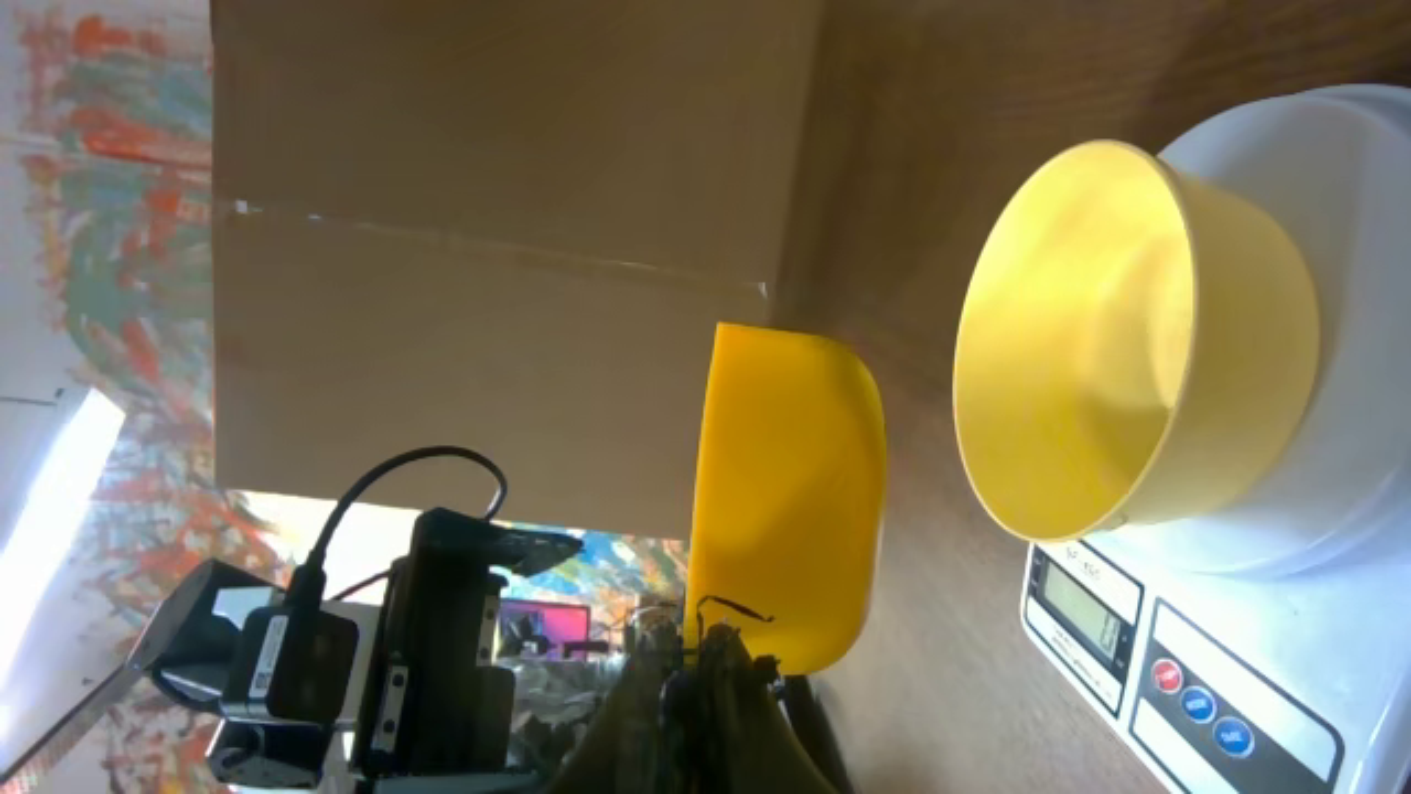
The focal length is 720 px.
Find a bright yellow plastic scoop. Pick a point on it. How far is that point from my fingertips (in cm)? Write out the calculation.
Where the fingertips would meet: at (698, 659), depth ~ 9.5 cm
Bright yellow plastic scoop: at (790, 466), depth ~ 10.9 cm
Forward = object depth - fingertip depth = 10.9 - 9.5 = 1.4 cm
Right of the fingertips ~ 1.4 cm
Down from the fingertips ~ -2.4 cm
Distance = sqrt(forward**2 + right**2 + down**2) = sqrt(1.4**2 + 1.4**2 + (-2.4)**2) = 3.1 cm
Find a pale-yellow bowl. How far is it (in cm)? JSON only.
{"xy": [1138, 342], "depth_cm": 23.9}
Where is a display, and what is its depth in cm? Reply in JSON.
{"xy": [1094, 620], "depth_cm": 27.6}
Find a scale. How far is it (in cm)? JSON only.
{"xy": [1218, 620], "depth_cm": 21.7}
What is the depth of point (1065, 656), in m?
0.294
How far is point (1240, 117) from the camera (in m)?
0.213
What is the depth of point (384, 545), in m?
2.083
